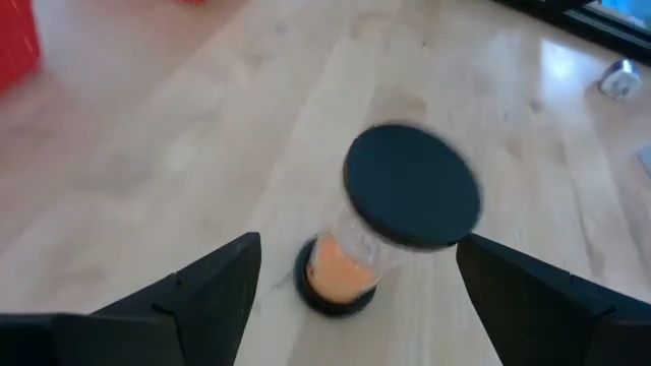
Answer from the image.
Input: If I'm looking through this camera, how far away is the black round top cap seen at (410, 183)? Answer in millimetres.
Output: 100
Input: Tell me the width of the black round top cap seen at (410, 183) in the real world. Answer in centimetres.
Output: 4.3
